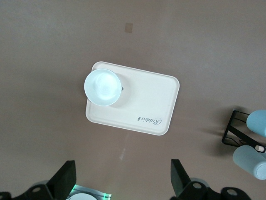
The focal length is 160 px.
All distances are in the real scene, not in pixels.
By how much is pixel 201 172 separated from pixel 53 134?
596 mm

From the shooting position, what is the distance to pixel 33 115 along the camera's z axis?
597 millimetres

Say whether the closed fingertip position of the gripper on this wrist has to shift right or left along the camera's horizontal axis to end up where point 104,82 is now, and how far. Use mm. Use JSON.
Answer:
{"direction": "left", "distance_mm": 89}

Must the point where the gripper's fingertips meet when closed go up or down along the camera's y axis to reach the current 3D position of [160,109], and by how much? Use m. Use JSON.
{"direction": "up", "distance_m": 0.035}

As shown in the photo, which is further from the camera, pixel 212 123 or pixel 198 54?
pixel 212 123

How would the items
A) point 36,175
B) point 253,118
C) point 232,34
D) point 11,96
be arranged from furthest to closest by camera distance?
point 36,175, point 11,96, point 232,34, point 253,118

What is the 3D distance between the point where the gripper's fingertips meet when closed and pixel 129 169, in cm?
51.3

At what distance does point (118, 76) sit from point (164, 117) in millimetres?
218

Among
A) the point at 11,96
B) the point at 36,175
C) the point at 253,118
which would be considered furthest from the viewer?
the point at 36,175

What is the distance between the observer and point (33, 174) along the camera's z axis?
65.2 centimetres

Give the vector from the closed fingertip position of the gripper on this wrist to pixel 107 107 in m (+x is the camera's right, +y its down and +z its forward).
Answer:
(-0.085, -0.039, 0.419)

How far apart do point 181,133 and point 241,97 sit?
0.247m

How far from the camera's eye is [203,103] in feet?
1.886

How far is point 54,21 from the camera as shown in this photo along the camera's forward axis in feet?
1.728

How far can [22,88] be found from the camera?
57.6 centimetres

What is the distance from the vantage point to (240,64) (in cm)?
54.3

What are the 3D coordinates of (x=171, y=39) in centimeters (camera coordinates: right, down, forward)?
(12.4, -20.6, 53.0)

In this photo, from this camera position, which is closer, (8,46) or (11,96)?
(8,46)

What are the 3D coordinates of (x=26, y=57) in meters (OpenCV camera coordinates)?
(-0.372, -0.152, 0.553)

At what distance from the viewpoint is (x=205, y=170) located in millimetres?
630

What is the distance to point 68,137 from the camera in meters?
0.613

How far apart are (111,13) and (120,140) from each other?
0.444m

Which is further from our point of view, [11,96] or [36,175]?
[36,175]

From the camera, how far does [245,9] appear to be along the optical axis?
0.507 metres

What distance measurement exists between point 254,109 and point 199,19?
0.371 metres

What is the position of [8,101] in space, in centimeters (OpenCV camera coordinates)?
(-46.2, -0.1, 58.7)

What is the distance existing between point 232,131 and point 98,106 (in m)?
0.478
